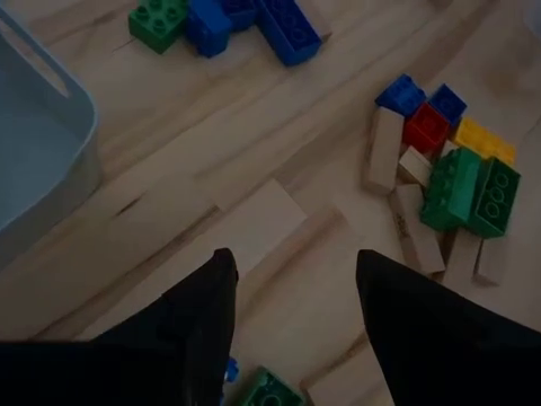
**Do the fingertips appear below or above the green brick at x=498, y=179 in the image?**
below

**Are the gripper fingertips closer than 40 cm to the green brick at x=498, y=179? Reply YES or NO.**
YES

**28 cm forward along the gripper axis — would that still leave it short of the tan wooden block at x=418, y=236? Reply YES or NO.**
NO

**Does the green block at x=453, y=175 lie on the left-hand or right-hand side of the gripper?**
right

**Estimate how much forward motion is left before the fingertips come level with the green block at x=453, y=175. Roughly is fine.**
approx. 18 cm

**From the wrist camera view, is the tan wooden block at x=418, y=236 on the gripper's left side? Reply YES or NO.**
NO

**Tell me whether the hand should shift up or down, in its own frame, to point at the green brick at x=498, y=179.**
down

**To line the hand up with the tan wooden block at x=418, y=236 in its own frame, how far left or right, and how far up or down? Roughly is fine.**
11 cm to the right; 7 cm down

